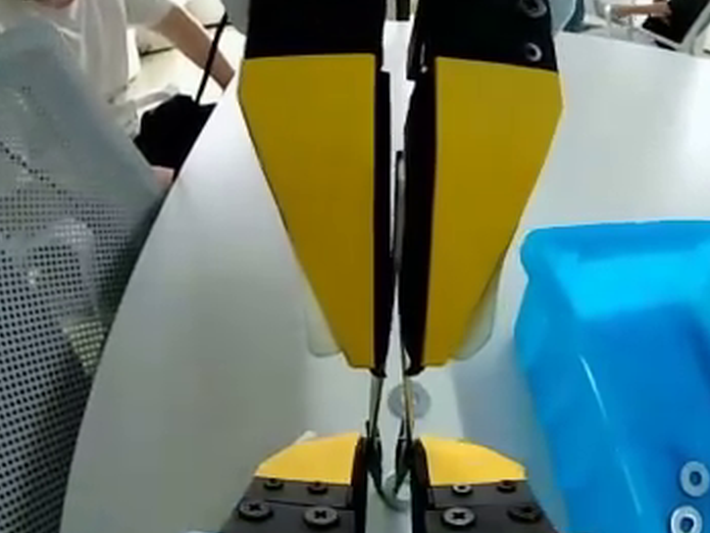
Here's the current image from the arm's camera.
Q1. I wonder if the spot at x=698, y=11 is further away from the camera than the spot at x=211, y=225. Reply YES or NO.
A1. YES

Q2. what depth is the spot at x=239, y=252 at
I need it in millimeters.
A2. 232

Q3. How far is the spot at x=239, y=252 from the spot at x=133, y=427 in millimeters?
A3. 111

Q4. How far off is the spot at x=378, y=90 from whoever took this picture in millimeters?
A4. 59

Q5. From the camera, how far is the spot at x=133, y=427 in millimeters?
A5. 154

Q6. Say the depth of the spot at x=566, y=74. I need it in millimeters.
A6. 447

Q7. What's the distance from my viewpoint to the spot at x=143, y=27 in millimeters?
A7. 766

